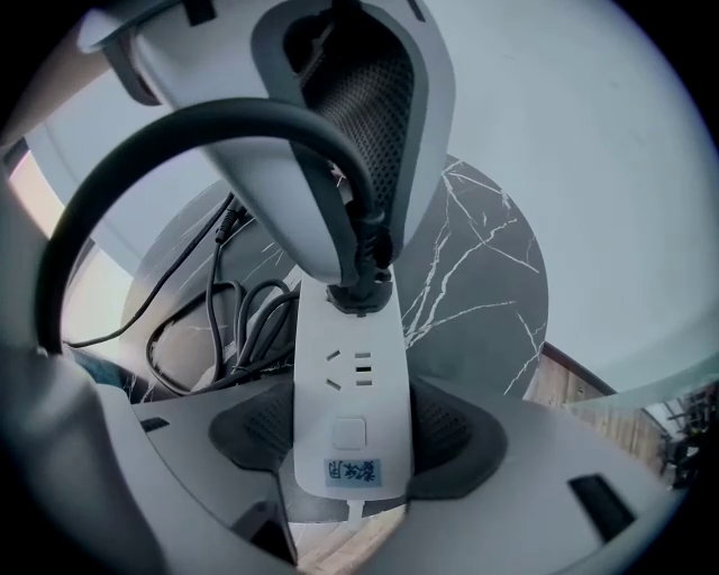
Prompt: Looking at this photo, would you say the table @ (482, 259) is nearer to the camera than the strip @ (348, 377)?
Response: no

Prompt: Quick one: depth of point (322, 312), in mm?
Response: Roughly 97 millimetres.

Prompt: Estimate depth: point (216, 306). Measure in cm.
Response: About 13.6 centimetres.

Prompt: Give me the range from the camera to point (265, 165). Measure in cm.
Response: Close to 2.9 centimetres.

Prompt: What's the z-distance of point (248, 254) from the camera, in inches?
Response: 6.7 inches, roughly.

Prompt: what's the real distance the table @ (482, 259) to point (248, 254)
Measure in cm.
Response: Somewhere around 24.6 centimetres.

